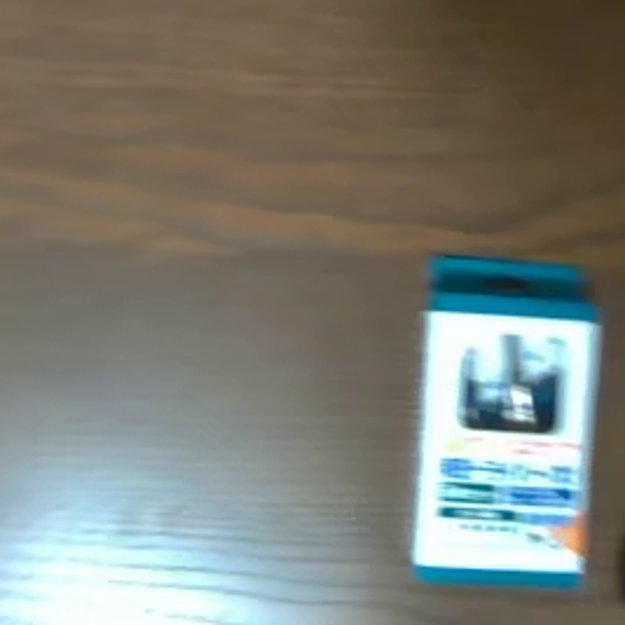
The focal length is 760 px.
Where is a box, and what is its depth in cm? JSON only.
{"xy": [511, 314], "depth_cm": 35.1}
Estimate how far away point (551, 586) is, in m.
0.368
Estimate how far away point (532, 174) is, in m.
0.377
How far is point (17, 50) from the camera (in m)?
0.367
